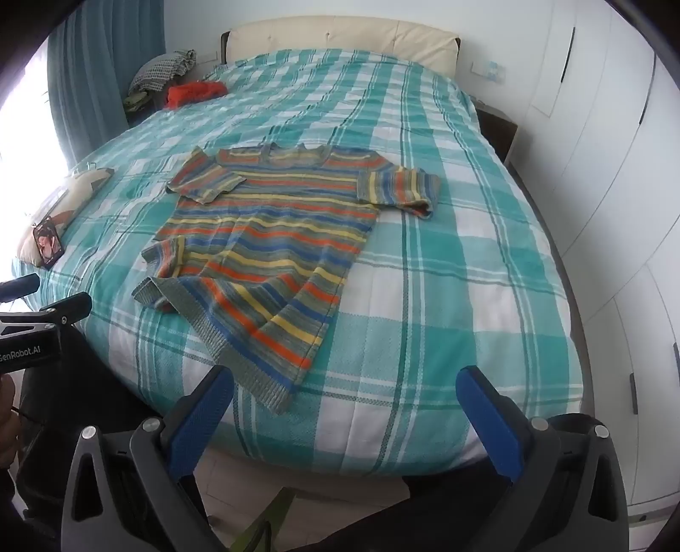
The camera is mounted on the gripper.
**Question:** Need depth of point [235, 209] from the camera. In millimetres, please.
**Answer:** 395 millimetres

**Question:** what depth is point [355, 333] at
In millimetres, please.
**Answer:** 285 millimetres

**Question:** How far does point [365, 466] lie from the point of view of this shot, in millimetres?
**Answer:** 259 millimetres

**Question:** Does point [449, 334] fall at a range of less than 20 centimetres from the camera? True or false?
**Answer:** false

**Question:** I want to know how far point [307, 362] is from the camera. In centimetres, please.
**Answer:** 26.3 centimetres

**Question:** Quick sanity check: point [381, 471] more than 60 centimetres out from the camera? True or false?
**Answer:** false

